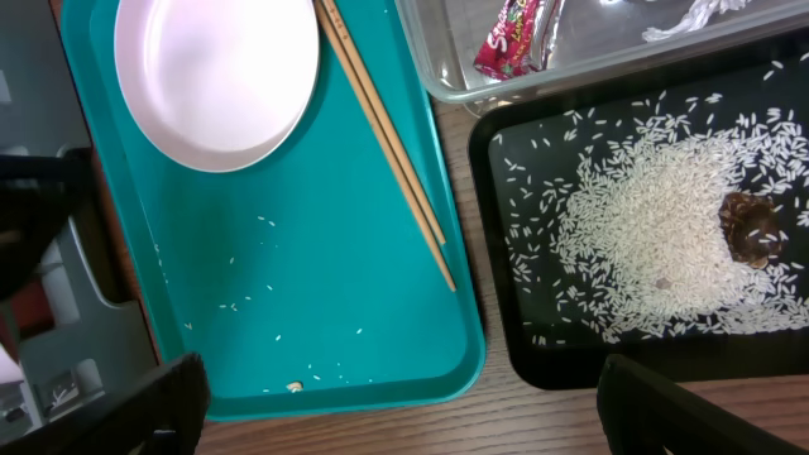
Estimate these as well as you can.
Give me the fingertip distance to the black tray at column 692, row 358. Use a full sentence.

The black tray at column 692, row 358 is located 26.4 centimetres from the end effector's fingertips.

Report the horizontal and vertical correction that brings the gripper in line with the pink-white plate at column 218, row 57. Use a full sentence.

Depth aside, aligning with the pink-white plate needs a move of 15.2 centimetres to the left and 5.8 centimetres up.

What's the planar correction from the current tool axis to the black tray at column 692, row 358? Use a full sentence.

Aligning the claw with the black tray at column 692, row 358 in the gripper's own frame takes 19.1 centimetres to the right and 12.0 centimetres down.

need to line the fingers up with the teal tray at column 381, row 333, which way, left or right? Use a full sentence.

The teal tray at column 381, row 333 is positioned to the gripper's left.

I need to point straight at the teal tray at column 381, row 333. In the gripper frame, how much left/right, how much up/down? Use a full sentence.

Aligning the claw with the teal tray at column 381, row 333 in the tool frame takes 1.7 centimetres to the left and 14.7 centimetres down.

